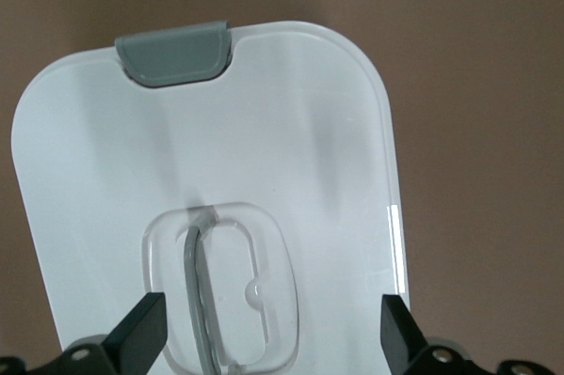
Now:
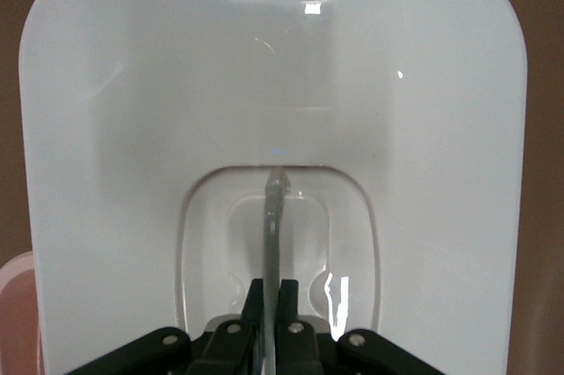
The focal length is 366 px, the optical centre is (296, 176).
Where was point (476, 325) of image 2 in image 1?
out of view
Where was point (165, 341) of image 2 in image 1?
on the gripper
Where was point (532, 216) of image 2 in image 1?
out of view
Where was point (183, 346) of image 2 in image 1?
on the gripper
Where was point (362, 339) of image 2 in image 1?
on the gripper
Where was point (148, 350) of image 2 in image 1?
on the gripper
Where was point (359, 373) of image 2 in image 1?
on the gripper
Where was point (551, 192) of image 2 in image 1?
out of view
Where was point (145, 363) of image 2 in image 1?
on the gripper
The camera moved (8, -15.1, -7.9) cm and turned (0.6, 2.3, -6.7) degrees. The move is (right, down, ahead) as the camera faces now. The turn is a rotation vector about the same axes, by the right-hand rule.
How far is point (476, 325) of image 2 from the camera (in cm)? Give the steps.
Match in image 1: out of view, so can't triangulate
Depth ≈ 17.8 cm
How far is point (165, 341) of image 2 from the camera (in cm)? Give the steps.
Match in image 1: it moves with the camera, so can't triangulate
Depth ≈ 10.9 cm
